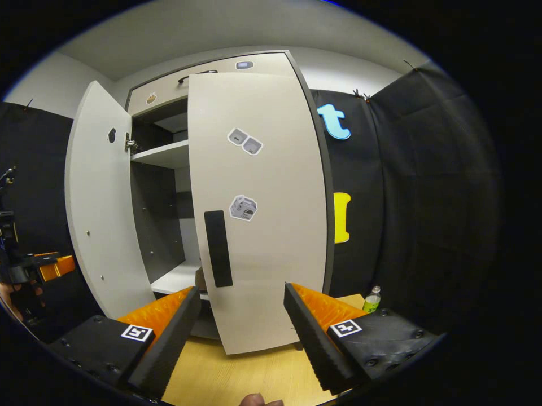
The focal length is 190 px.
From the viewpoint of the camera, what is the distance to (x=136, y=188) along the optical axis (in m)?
0.405

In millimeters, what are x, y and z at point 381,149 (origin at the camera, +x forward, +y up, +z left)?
(959, 380, -726)

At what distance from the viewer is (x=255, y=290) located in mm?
336

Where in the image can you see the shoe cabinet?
(213, 70)

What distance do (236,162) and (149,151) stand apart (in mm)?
274

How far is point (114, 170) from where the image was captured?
30.9 centimetres

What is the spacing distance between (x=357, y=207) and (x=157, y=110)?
1.072 meters

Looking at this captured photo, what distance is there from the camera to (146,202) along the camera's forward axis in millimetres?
453

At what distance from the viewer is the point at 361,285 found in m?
0.999

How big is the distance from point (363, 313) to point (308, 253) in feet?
0.916

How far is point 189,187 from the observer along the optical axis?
0.668 m

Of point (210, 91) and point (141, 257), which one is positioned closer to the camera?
point (210, 91)

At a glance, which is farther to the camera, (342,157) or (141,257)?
(342,157)

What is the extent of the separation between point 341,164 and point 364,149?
0.698 ft

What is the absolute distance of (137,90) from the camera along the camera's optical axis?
0.340 m

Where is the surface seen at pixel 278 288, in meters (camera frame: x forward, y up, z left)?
(0.346, -0.204, -0.024)

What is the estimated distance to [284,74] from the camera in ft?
1.138

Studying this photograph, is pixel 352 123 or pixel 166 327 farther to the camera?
pixel 352 123
